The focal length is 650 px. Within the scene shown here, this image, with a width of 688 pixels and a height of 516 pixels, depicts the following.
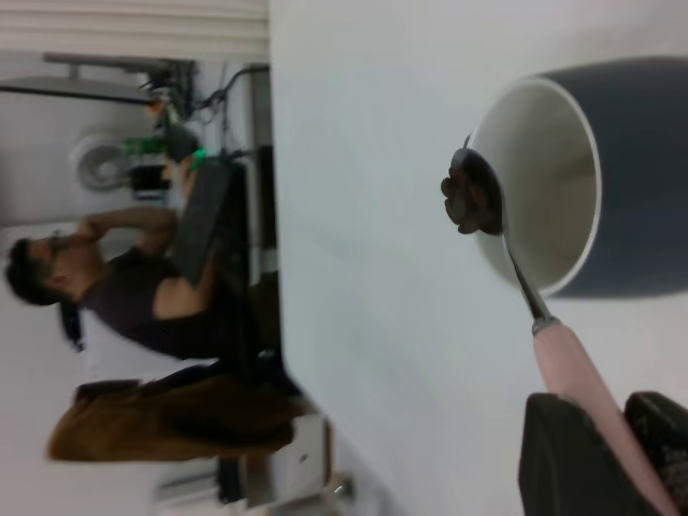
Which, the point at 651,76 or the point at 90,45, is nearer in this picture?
the point at 651,76

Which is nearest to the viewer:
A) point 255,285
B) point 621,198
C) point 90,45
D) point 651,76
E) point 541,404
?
point 541,404

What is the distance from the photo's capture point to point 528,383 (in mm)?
397

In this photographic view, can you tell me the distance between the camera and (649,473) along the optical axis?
11.2cm

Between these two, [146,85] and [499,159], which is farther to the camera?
[146,85]

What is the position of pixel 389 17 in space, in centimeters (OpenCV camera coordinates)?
(4.0, -19.3, 51.6)

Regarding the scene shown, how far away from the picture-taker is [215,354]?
203.0cm

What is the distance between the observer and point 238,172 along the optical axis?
4.313 feet

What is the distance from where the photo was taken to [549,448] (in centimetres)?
10.5

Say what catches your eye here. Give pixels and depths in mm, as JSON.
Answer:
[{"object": "seated person", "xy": [129, 290], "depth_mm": 2003}]

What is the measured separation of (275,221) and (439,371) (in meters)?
0.894

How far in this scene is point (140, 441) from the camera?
6.157 feet

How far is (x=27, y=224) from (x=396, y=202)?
245.3cm

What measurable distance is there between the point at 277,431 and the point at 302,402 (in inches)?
4.87

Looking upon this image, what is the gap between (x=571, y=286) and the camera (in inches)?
8.82

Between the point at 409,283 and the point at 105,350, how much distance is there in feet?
6.708

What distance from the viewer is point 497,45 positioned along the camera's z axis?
39.3 cm

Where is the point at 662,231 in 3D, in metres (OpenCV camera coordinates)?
(0.107, -0.011, 0.217)
